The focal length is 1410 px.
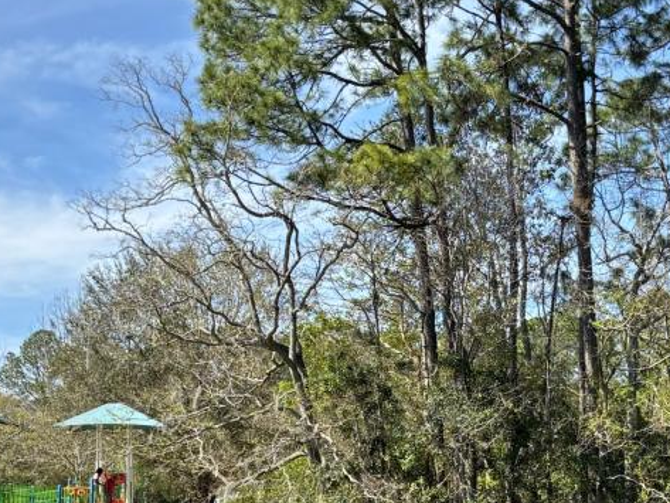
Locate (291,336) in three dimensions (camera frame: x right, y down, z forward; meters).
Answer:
(-0.84, 1.66, 27.55)

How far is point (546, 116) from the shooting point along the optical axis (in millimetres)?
30055

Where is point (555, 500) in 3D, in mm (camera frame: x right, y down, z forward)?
(4100, 4623, 25901)

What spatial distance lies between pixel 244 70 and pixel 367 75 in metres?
2.55

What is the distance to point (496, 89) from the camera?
89.3 feet

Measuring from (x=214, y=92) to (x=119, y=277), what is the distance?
1021 inches

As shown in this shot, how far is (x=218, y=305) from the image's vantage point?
133 ft

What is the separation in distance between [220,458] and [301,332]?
12.8 meters

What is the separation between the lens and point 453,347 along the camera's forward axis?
2662 cm

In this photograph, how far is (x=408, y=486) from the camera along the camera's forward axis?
83.9ft

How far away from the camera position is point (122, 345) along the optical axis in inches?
2155

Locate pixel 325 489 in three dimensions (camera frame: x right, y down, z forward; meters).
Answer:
(-0.17, 4.39, 25.98)

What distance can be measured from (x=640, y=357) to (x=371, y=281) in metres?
5.42

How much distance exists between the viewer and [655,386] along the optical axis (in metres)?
25.4

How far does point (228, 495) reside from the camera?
92.0 ft

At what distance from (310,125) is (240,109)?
1441mm

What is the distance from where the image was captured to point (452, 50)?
97.4 ft

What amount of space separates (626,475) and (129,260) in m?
18.3
